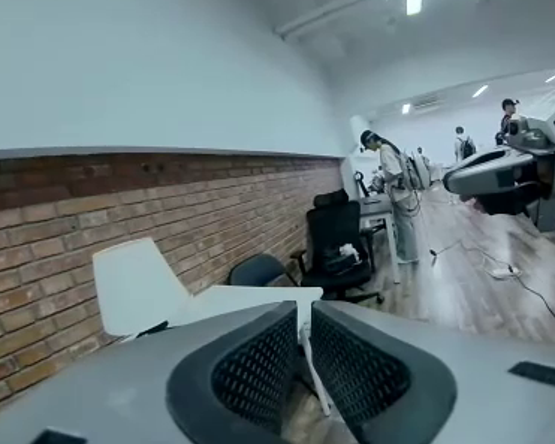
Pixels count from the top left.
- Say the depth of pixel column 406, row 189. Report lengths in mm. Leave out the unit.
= 2238
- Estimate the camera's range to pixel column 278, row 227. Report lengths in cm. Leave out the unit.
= 178
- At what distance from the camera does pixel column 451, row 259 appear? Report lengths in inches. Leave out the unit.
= 81
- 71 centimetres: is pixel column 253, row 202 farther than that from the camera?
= Yes.
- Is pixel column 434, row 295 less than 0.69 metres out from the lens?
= No.
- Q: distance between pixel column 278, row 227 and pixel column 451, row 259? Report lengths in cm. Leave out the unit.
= 193
